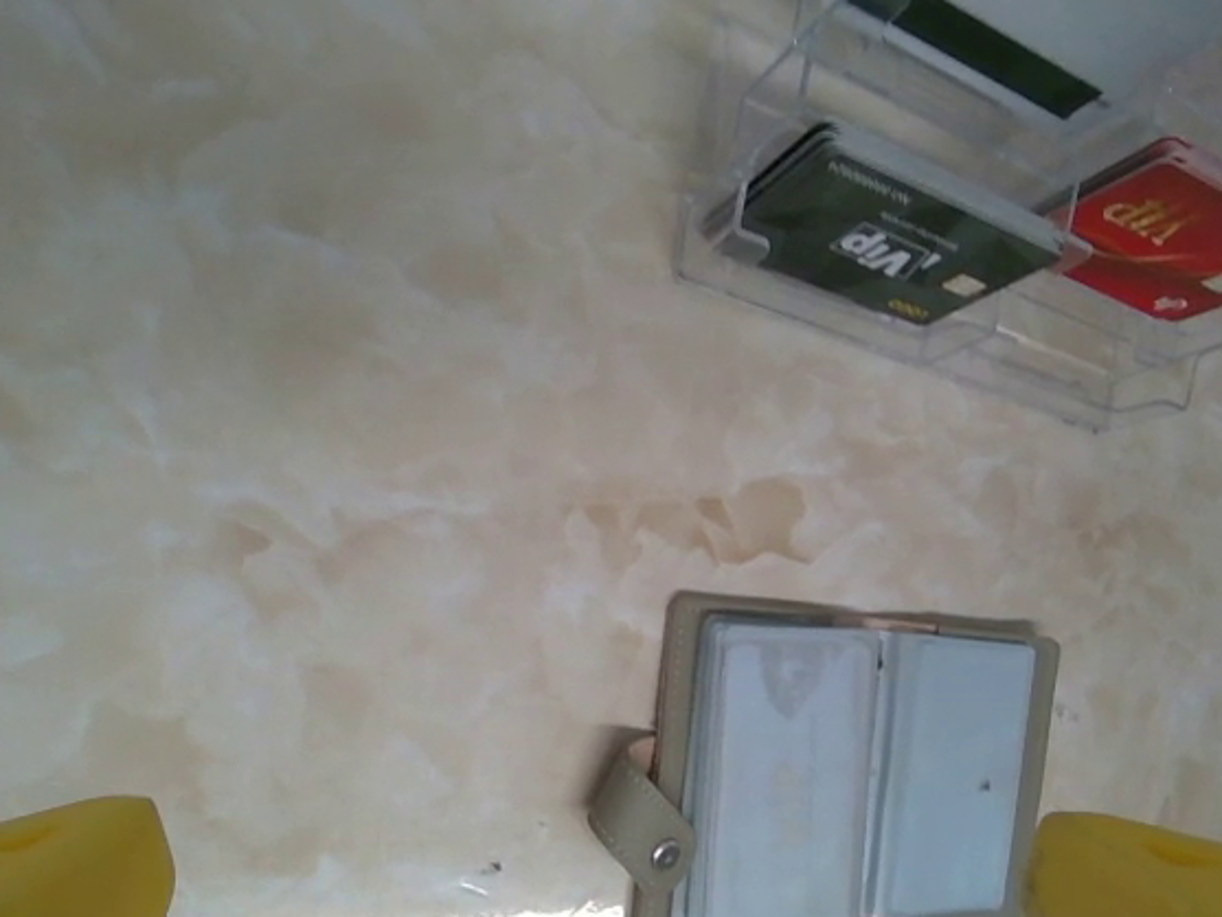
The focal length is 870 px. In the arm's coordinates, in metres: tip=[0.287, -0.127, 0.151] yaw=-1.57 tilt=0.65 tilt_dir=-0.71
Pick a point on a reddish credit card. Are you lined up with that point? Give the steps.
Reddish credit card: pixel (1187, 235)
Going straight down, the gripper lands at: (352, 676)
Gap right in the picture ≈ 0.234 m
Gap up in the picture ≈ 0.130 m
Picture right, in the arm's axes = (cos(yaw), sin(yaw)) = (cos(-1.57), sin(-1.57)) = (0.001, -1.000)
Picture up, in the arm's axes = (-sin(yaw), cos(yaw)) = (1.000, 0.001)
Move = gap right * picture right + gap up * picture up = 0.234 * (0.001, -1.000) + 0.130 * (1.000, 0.001) = (0.130, -0.234) m
New position = tip + move = (0.287, -0.127) + (0.130, -0.234) = (0.417, -0.361) m
Length of the move = sqrt(0.130^2 + (-0.234)^2) = 0.268 m
Lined up (within 0.02 m)? 0.268 >= 0.02, so no
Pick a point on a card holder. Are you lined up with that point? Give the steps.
Card holder: pixel (940, 801)
Going straight down, the gripper lands at: (352, 676)
Gap right in the picture ≈ 0.193 m
Gap up in the picture ≈ -0.051 m
Picture right, in the arm's axes = (cos(yaw), sin(yaw)) = (cos(-1.57), sin(-1.57)) = (0.001, -1.000)
Picture up, in the arm's axes = (-sin(yaw), cos(yaw)) = (1.000, 0.001)
Move = gap right * picture right + gap up * picture up = 0.193 * (0.001, -1.000) + (-0.051) * (1.000, 0.001) = (-0.051, -0.193) m
New position = tip + move = (0.287, -0.127) + (-0.051, -0.193) = (0.236, -0.320) m
Length of the move = sqrt((-0.051)^2 + (-0.193)^2) = 0.200 m
Lined up (within 0.02 m)? 0.200 >= 0.02, so no
